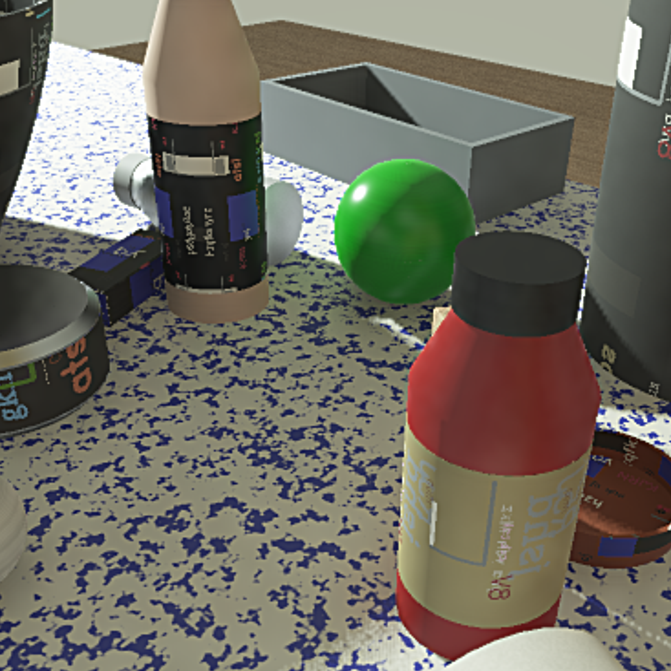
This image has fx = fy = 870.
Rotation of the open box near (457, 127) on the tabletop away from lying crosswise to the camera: 47°
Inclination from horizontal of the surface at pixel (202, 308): 90°
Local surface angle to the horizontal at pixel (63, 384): 90°
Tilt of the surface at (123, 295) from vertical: 1°
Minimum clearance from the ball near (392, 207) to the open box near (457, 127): 2.6 inches
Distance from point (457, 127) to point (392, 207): 9.9 inches
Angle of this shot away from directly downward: 61°
